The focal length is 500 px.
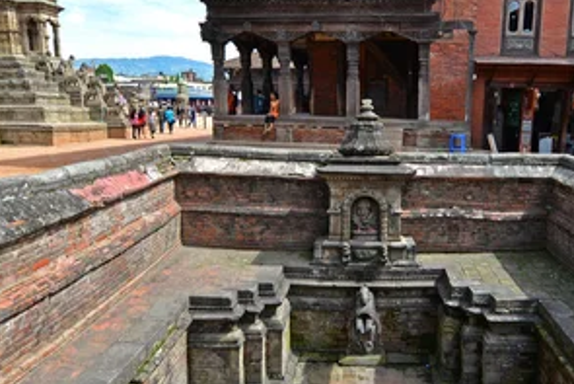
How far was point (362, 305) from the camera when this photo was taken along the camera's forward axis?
781cm

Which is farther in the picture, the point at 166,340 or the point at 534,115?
the point at 534,115

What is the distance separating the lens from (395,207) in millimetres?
8232

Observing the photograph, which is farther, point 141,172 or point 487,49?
point 487,49

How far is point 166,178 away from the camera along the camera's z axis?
9.18m

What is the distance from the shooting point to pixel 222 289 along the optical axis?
7.68 m

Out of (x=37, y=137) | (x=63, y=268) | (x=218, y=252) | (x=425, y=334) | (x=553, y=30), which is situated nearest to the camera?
(x=63, y=268)

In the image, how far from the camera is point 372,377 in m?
7.70

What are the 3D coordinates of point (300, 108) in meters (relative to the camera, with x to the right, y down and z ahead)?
(0.81, -3.86, 22.87)

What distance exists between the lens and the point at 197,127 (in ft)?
111

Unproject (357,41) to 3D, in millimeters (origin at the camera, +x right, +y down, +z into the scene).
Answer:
(2362, -4853, 15775)

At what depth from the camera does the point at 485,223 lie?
351 inches

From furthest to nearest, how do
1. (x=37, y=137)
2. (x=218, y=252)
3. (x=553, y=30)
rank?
(x=37, y=137)
(x=553, y=30)
(x=218, y=252)

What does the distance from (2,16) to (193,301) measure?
79.7 ft

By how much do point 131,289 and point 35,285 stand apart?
6.83ft

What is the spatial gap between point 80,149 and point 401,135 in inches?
449

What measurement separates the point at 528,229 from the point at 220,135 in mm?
11661

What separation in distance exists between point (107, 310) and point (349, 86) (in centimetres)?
1120

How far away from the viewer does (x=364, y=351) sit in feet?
26.2

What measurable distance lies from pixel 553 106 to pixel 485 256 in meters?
11.9

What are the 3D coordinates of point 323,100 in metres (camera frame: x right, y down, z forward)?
(1.55, -3.50, 18.85)

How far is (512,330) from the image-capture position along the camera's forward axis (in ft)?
21.3
